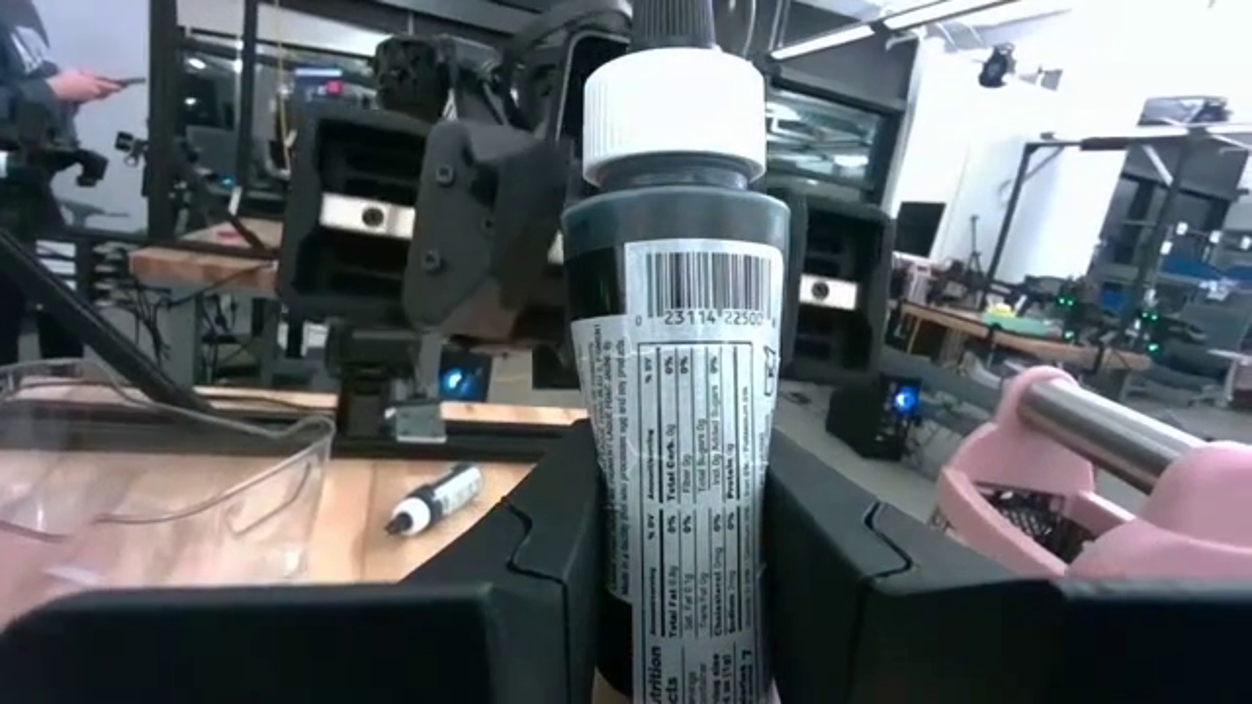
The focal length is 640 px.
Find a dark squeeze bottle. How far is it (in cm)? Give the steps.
Pixel: (677, 394)
Edges: (576, 352), (779, 352)
Apparent span = 779 - 576 = 203 px
Actual span ≈ 2.7 cm
Depth = focal length * actual span / apparent span = 640 * 2.7 / 203 = 8.5 cm
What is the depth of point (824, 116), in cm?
530.3
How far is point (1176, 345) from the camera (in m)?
3.43
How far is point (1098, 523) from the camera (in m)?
0.28
